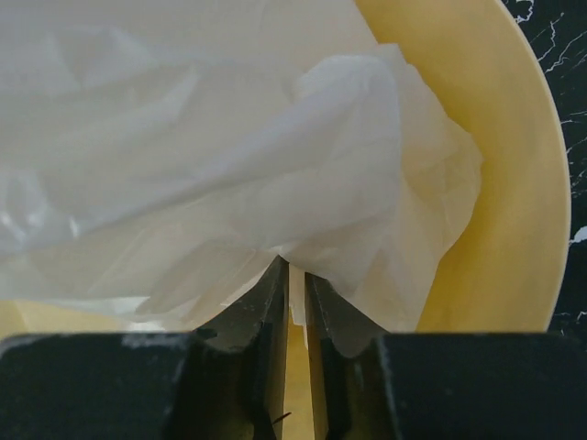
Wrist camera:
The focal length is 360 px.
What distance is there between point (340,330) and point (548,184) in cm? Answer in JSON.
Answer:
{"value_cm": 8.1}
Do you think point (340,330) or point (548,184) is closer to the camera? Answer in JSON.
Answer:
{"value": "point (340,330)"}
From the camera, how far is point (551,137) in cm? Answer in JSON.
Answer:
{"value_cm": 10.5}
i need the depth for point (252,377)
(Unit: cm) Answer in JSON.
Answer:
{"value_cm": 6.2}
